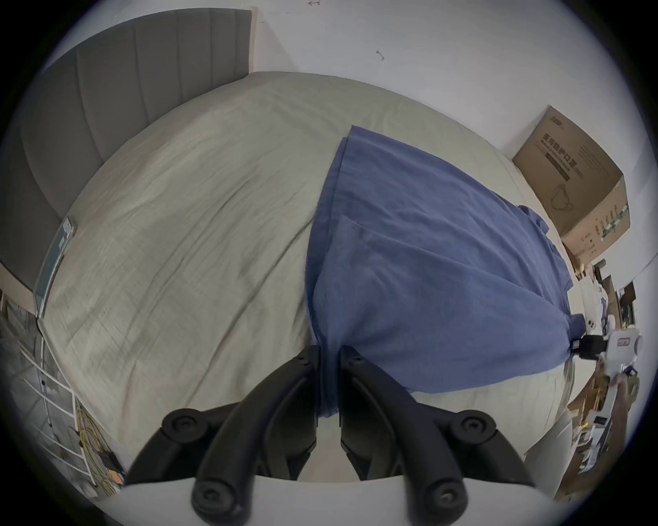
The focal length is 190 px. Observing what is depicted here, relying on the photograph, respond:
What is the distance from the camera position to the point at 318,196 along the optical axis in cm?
19.7

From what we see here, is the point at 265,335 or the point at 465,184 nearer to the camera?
the point at 265,335

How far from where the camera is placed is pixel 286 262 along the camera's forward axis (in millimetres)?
157

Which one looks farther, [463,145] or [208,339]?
[463,145]

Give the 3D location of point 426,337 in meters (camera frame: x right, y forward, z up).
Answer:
(0.085, 0.151, -0.065)

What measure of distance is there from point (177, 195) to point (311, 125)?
239 millimetres

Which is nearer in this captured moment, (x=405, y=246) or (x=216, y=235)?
(x=216, y=235)

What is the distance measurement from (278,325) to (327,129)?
308 millimetres

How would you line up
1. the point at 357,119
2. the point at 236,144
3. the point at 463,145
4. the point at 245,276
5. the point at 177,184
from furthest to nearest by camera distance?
the point at 463,145 > the point at 357,119 > the point at 236,144 > the point at 177,184 > the point at 245,276

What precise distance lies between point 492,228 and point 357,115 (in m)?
0.346

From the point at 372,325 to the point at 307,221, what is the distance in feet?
0.359

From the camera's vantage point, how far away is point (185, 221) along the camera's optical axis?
157mm

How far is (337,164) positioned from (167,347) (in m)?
0.266

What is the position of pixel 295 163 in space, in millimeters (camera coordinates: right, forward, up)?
(-41, 218, 124)

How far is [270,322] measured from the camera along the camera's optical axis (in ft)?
0.440

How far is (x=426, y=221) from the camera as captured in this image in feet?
0.697

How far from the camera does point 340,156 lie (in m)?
0.239

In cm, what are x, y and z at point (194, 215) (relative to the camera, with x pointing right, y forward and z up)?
(-13.6, 16.1, 4.9)

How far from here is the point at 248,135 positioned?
0.789 ft

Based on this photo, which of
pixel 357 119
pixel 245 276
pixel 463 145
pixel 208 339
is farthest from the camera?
pixel 463 145

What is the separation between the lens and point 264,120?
0.272m

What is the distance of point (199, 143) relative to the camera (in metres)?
0.220

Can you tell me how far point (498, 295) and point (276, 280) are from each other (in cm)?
25.8
